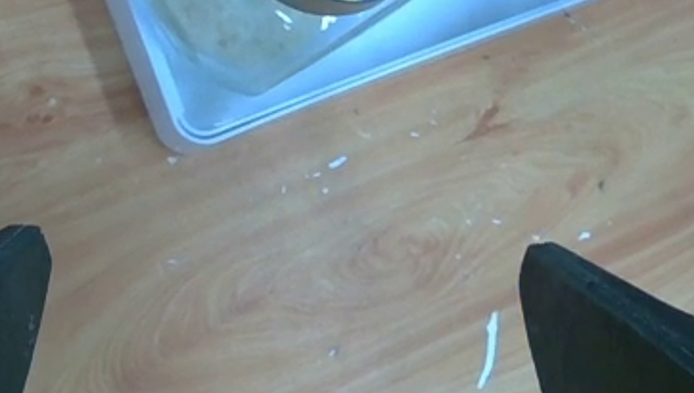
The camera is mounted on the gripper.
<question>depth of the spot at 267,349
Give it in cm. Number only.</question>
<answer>33.7</answer>
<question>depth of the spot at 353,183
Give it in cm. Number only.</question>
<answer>35.5</answer>
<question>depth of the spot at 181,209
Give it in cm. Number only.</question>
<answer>32.7</answer>
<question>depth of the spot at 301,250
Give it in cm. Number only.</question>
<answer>34.4</answer>
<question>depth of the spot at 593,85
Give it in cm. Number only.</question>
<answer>40.2</answer>
